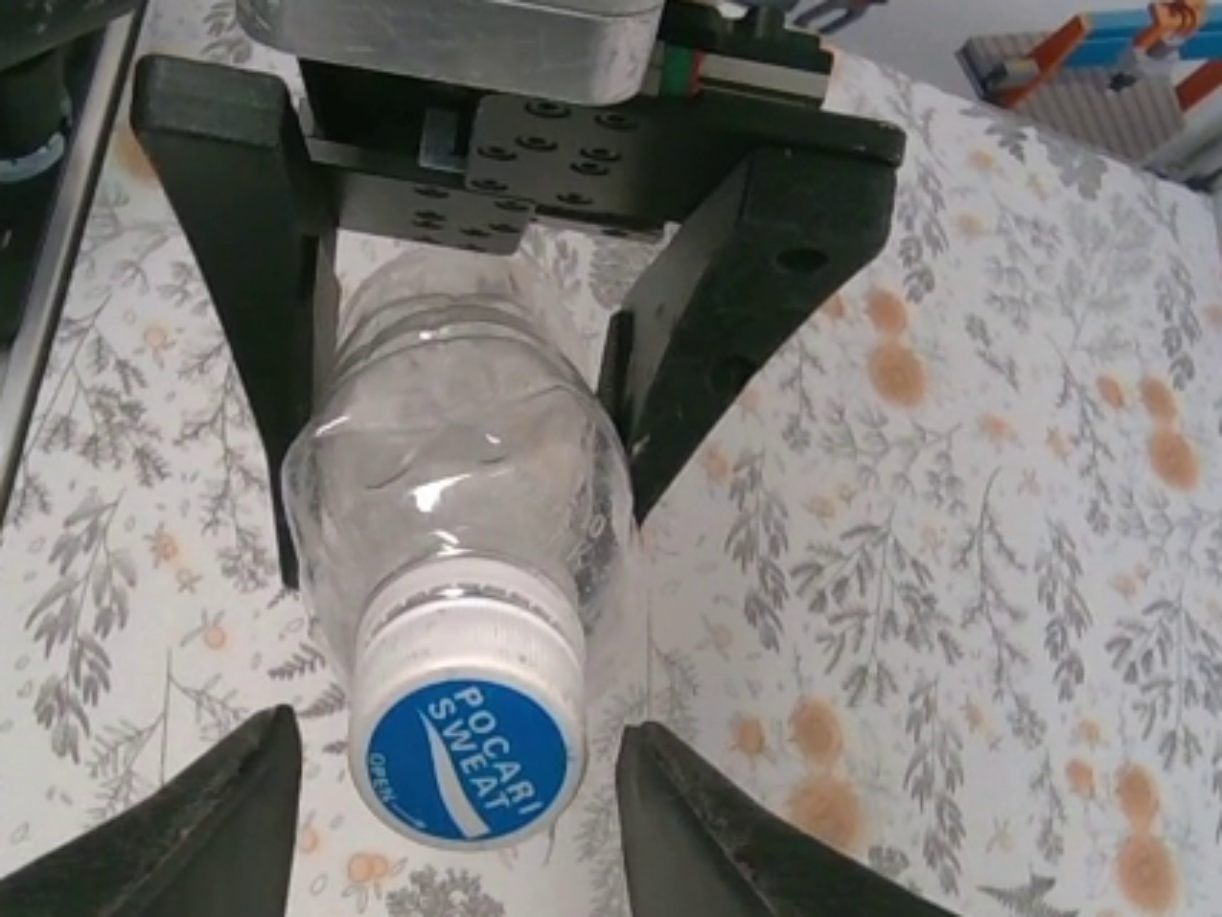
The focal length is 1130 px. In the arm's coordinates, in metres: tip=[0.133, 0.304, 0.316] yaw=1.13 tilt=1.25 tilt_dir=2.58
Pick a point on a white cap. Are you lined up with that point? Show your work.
White cap: pixel (467, 717)
Where the gripper would land if lowered vertically: (455, 744)
Offset right in the image ≈ -0.004 m
Offset up in the image ≈ -0.001 m
Image right, in the arm's axes = (cos(yaw), sin(yaw)) = (cos(1.13), sin(1.13)) = (0.427, 0.904)
Image up, in the arm's axes = (-sin(yaw), cos(yaw)) = (-0.904, 0.427)
Move = offset right * image right + offset up * image up = -0.004 * (0.427, 0.904) + (-0.001) * (-0.904, 0.427) = (-0.001, -0.004) m
Target = tip + move = (0.133, 0.304) + (-0.001, -0.004) = (0.132, 0.300) m
Distance to move = sqrt((-0.001)^2 + (-0.004)^2) = 0.004 m
Lined up (within 0.02 m)? 0.004 < 0.02, so yes
